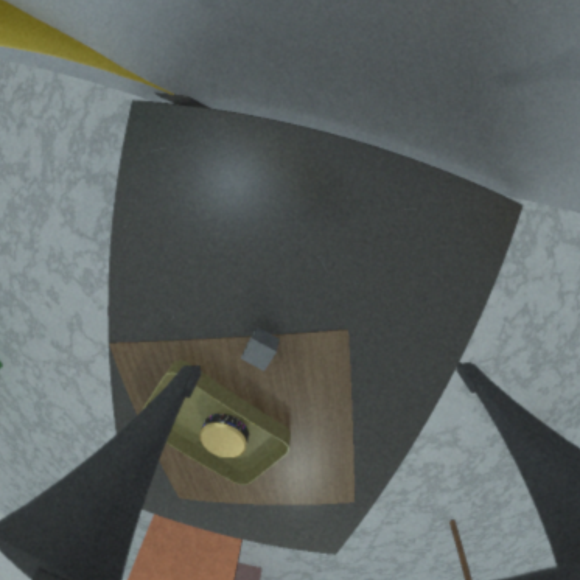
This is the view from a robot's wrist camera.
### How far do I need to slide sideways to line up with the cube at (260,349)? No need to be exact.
left 3 inches

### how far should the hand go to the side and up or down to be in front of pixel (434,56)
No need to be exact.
right 2 inches and up 5 inches

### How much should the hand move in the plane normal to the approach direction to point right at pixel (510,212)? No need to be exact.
right 11 inches and up 1 inch

